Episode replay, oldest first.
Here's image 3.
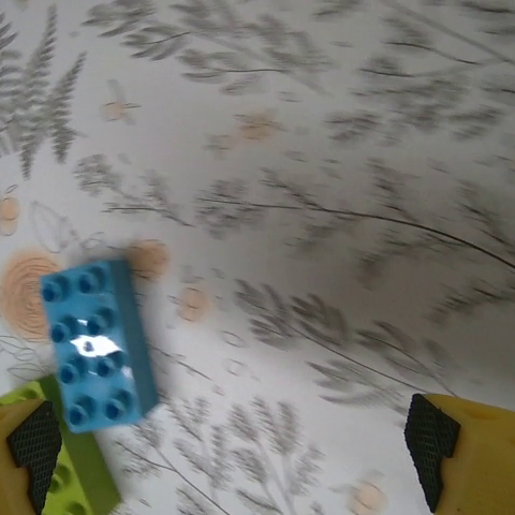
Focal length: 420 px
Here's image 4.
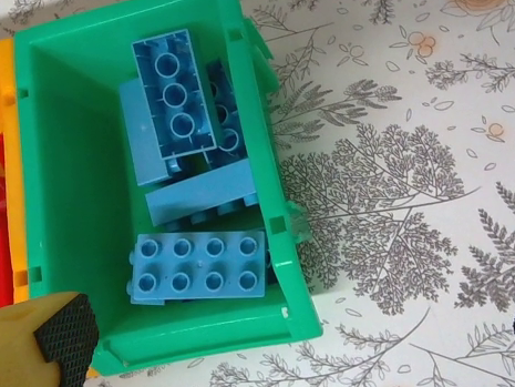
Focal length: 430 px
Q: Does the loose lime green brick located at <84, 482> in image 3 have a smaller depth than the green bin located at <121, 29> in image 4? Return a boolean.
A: true
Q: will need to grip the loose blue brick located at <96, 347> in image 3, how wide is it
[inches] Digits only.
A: 1.4
